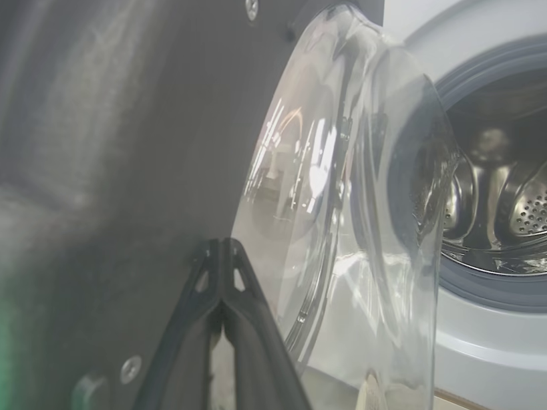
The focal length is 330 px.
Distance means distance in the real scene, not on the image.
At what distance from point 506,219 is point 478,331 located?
0.367m

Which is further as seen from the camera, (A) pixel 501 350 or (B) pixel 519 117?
(B) pixel 519 117

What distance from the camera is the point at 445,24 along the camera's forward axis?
1.350 ft

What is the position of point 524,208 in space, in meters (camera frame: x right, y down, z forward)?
(0.529, 0.009, 0.749)

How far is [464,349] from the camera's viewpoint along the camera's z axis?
51.3cm

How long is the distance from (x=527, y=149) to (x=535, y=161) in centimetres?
2.8

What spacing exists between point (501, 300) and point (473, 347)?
0.277ft

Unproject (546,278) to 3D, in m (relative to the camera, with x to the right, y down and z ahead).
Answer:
(0.359, 0.098, 0.464)

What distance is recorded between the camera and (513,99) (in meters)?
0.684

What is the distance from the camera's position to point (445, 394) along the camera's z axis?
538mm

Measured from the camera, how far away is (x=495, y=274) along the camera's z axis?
19.24 inches

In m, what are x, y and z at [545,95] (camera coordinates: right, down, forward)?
(0.505, -0.205, 0.660)

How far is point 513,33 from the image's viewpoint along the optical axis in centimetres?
39.2

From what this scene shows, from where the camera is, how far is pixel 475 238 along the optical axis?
807 mm

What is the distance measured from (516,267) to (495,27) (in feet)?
1.025

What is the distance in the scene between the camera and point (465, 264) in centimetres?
49.9

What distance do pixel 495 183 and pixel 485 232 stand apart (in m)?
0.116

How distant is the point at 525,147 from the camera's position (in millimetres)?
712

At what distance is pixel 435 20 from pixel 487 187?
48.5 cm
